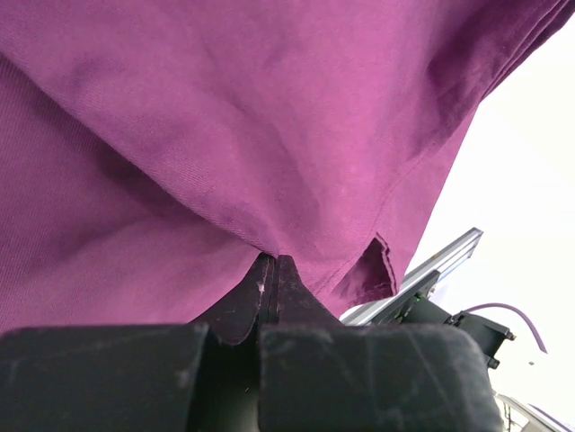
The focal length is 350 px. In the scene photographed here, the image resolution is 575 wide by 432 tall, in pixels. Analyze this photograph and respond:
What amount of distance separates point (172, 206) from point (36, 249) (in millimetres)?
47

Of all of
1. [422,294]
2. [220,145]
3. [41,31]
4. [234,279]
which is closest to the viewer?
[41,31]

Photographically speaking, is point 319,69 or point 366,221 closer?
point 319,69

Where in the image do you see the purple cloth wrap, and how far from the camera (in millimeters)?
[269,135], 141 millimeters

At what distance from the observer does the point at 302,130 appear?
0.145m

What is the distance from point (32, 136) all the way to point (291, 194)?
0.098m

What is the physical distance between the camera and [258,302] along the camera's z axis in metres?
0.091

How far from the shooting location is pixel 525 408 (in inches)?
28.21

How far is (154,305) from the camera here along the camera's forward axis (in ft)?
0.553

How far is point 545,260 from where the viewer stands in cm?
66.0

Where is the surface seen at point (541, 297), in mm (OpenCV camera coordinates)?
(497, 151, 687)

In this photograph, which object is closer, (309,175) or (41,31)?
(41,31)

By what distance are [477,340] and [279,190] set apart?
43.3 centimetres

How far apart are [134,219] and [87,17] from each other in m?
0.071

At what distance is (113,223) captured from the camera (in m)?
0.131

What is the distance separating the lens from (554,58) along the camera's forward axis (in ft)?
1.765

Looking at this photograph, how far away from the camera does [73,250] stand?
4.92 inches

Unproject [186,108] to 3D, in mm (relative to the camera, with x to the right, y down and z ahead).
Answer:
(-34, -36, 113)
